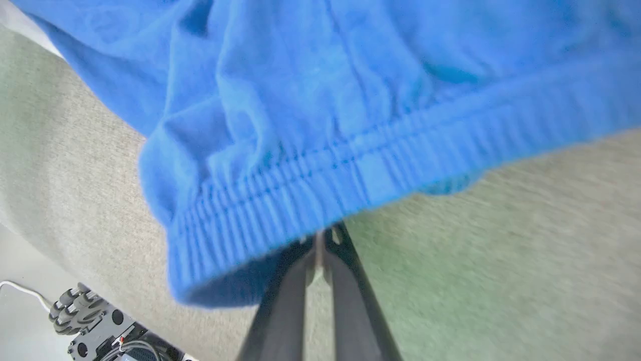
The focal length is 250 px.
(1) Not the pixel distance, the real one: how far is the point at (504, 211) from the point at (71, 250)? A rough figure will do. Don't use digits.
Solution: Twenty-four centimetres.
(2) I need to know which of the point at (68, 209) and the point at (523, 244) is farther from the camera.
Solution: The point at (68, 209).
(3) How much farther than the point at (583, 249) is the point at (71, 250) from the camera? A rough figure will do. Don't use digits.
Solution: Eight centimetres.
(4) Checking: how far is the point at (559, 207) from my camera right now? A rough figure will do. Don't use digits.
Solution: Eight centimetres.
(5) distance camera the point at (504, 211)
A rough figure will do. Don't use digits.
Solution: Nine centimetres.
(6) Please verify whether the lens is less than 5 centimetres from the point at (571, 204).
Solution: No.
